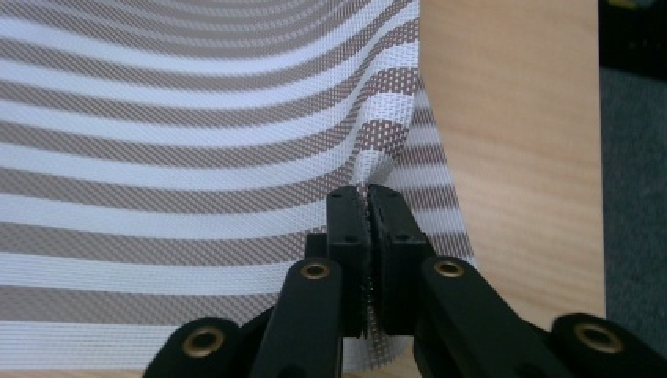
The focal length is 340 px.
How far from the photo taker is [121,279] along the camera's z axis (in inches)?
5.88

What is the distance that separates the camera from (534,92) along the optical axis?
0.20 metres

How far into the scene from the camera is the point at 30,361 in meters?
0.14

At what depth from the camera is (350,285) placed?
3.26 inches

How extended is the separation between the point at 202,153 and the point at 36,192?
0.08 m

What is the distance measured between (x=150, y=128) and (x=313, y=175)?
9.0 centimetres

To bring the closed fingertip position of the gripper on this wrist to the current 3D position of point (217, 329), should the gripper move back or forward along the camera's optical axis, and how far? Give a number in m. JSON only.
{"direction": "back", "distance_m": 0.050}

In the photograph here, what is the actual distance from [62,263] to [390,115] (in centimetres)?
16.0

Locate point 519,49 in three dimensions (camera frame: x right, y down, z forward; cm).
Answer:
(11.8, -8.8, 21.4)

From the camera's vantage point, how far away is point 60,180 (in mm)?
167

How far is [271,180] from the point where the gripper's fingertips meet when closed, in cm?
7.4

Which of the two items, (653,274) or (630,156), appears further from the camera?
(630,156)

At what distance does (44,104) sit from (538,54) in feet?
0.94

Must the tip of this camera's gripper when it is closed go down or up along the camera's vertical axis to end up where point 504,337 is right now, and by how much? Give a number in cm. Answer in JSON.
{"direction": "down", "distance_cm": 1.8}

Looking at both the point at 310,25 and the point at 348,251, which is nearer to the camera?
the point at 348,251

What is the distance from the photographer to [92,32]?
19.4 cm

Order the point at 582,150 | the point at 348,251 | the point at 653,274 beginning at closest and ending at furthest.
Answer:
the point at 348,251 → the point at 582,150 → the point at 653,274

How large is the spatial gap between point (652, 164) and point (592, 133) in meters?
1.09

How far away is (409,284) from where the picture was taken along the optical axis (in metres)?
0.08

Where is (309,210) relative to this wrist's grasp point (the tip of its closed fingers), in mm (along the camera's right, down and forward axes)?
(-20, 4, 55)

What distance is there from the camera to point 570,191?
17.7 centimetres

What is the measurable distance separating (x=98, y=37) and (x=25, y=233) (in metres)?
0.11

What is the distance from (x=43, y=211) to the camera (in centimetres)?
16.1

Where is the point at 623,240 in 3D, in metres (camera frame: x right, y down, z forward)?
(0.750, 0.133, 0.875)

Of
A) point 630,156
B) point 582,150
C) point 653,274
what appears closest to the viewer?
point 582,150

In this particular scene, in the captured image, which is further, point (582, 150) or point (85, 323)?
point (582, 150)

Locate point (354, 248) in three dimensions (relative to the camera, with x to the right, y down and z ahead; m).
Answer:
(0.005, 0.014, 0.081)
